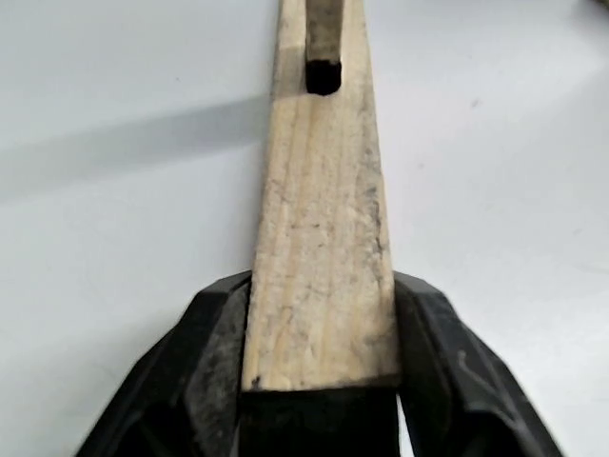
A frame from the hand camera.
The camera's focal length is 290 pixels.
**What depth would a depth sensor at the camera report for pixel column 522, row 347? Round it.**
4 in

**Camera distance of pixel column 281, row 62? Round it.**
5 in

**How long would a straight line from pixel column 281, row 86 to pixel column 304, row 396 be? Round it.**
4 in

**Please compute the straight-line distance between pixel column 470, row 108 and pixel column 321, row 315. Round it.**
5 in

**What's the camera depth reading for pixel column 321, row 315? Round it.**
3 in

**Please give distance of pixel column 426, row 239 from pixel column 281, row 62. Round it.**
4 in

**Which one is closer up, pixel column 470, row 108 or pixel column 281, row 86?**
Pixel column 281, row 86

